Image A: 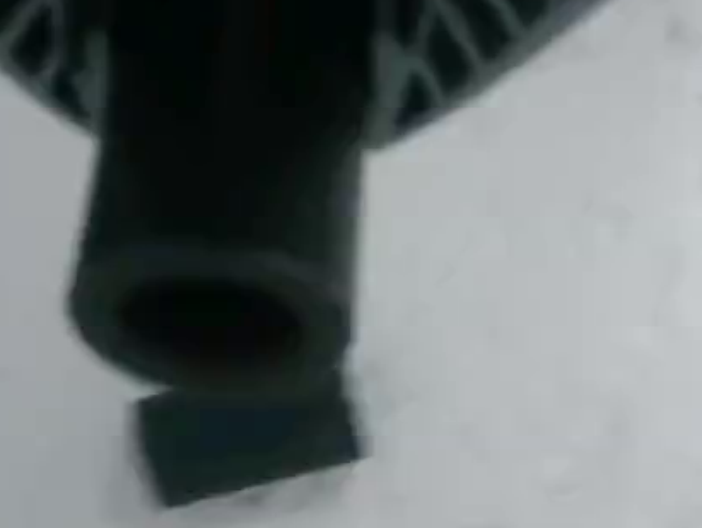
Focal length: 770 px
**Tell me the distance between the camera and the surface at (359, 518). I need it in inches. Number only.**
10.4

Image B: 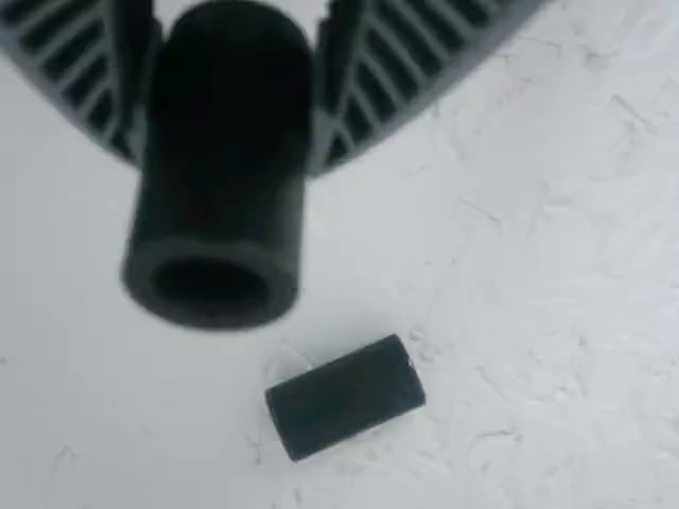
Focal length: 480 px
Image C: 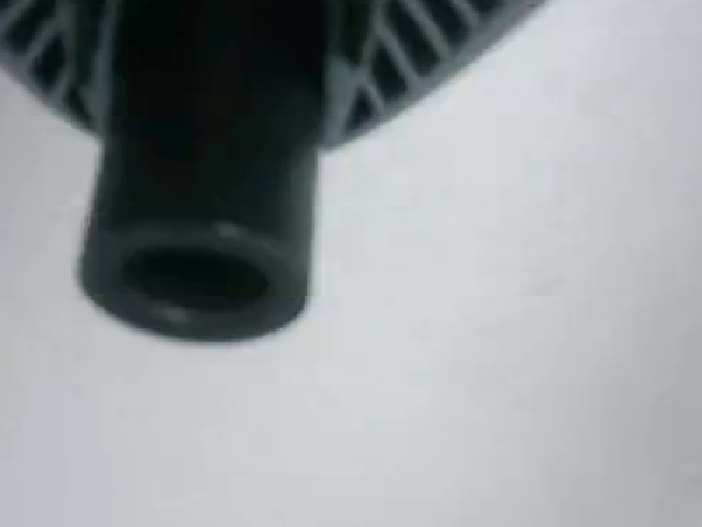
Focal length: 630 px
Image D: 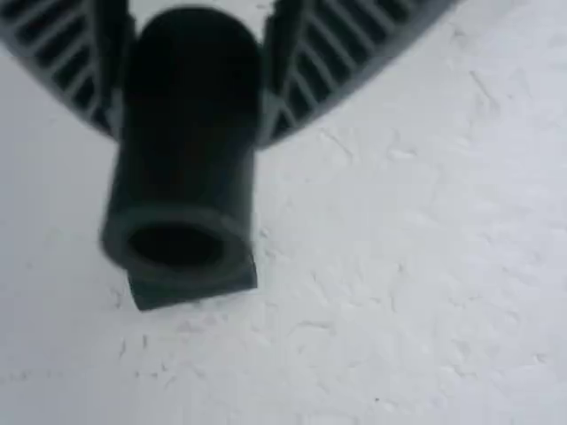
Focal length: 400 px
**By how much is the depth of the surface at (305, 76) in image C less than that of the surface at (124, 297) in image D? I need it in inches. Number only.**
5.1

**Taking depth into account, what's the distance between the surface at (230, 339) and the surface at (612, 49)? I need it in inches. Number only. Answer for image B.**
9.1

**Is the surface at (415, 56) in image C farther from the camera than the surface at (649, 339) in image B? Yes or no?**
no

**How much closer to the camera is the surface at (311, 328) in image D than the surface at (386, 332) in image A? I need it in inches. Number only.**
1.3

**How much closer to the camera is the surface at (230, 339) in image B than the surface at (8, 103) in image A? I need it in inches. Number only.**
1.7

